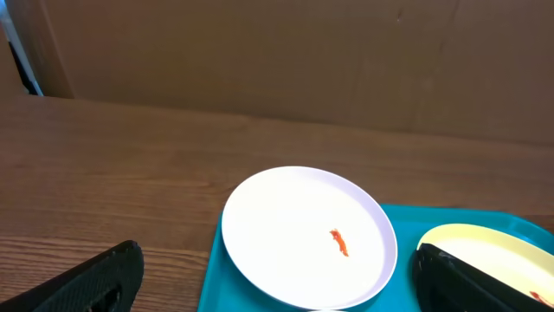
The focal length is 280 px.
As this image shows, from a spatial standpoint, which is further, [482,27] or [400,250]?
[482,27]

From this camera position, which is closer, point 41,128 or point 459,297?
point 459,297

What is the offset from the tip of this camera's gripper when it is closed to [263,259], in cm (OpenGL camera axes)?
(-1.4, -6.9, -18.6)

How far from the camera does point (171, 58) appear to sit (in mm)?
573

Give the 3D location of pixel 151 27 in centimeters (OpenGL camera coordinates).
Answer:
(-24.7, 25.2, -54.4)

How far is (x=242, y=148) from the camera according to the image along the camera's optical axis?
1.606 feet

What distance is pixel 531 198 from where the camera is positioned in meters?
0.429

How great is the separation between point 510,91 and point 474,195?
29.7 centimetres

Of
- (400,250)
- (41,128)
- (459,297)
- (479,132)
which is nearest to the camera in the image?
(459,297)

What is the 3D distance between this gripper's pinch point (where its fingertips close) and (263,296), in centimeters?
18.6

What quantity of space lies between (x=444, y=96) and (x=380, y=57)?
0.546ft

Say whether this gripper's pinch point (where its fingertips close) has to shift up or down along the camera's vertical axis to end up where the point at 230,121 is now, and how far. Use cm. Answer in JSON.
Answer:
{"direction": "up", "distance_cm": 10.5}

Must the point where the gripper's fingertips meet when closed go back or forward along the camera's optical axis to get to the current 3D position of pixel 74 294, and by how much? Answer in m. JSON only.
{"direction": "back", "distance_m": 0.031}

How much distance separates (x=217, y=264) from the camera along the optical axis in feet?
0.879

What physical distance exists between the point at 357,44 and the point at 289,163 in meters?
0.268

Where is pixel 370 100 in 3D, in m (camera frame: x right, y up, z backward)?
(0.195, 0.119, -0.590)

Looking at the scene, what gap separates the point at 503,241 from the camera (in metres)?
0.332

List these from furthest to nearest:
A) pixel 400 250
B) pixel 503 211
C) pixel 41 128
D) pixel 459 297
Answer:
pixel 41 128
pixel 503 211
pixel 400 250
pixel 459 297

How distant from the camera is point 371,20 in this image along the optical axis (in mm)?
505

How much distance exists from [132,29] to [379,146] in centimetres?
53.3

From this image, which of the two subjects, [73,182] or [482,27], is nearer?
[73,182]

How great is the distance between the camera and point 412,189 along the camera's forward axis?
0.424 meters

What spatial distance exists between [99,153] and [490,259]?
0.548m

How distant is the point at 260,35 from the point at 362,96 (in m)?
0.239

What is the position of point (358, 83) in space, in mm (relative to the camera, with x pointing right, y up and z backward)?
(164, 149, -572)

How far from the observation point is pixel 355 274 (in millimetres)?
276

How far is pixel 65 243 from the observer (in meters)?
0.291
